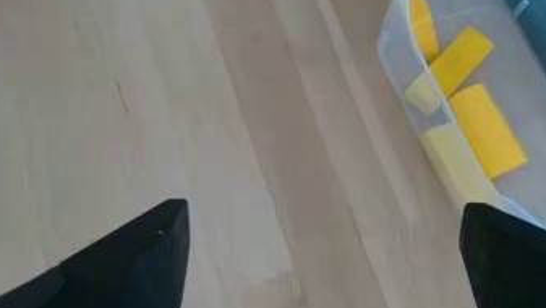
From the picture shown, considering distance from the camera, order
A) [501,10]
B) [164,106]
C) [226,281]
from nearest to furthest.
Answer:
1. [226,281]
2. [164,106]
3. [501,10]

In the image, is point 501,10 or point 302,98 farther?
point 501,10

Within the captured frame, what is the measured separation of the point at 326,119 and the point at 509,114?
5.63 inches

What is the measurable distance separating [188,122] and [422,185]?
167mm

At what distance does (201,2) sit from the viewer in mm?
388

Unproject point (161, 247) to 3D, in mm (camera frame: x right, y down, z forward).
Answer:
(-19, 16, 89)

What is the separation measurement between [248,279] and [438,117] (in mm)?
159

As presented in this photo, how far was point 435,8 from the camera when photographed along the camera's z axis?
41.3 cm

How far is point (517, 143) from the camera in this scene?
0.350 meters

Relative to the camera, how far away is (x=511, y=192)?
0.368m

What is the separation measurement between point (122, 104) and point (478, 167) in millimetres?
232

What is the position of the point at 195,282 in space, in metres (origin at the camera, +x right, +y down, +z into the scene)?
(-0.047, 0.078, 0.317)

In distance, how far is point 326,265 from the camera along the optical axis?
0.332m

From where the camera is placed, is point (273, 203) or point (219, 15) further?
point (219, 15)

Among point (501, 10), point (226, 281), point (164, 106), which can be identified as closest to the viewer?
point (226, 281)

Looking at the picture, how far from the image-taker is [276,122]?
362 millimetres

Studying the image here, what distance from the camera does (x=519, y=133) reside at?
0.386 metres

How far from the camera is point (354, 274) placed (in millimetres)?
333

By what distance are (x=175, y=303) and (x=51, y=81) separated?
292mm

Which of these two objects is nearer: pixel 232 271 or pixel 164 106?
pixel 232 271

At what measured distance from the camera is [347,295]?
0.327m

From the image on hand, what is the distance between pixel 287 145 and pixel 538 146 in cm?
19.0

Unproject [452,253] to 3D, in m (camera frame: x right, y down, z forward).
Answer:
(0.121, 0.067, 0.347)
